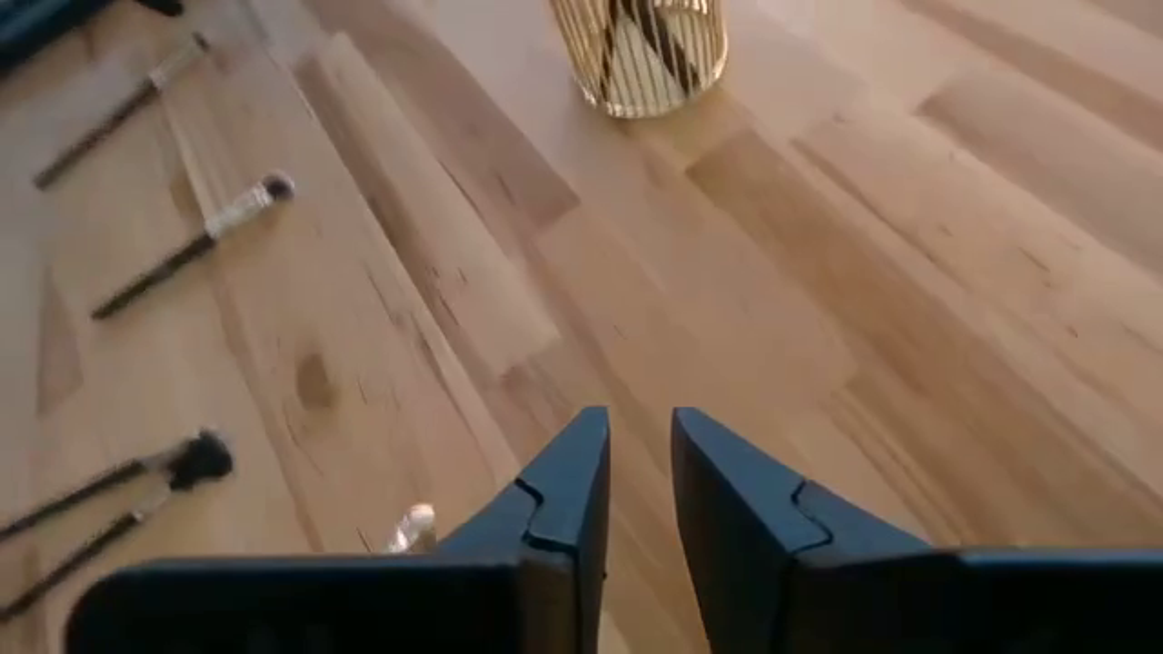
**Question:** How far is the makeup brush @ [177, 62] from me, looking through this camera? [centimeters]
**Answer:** 41.9 cm

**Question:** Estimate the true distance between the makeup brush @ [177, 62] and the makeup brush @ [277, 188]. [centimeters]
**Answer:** 18.5 cm

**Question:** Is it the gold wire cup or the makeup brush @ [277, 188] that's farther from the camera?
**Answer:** the makeup brush

